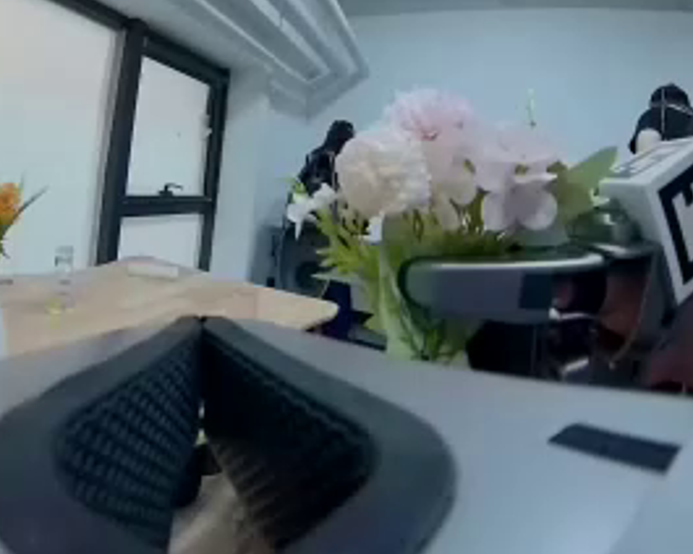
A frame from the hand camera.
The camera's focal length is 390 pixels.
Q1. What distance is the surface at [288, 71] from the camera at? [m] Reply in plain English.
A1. The surface at [288, 71] sits 2.57 m from the camera.

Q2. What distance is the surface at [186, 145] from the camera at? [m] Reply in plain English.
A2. The surface at [186, 145] sits 1.99 m from the camera.

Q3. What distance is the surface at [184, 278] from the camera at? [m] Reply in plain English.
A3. The surface at [184, 278] sits 1.21 m from the camera.

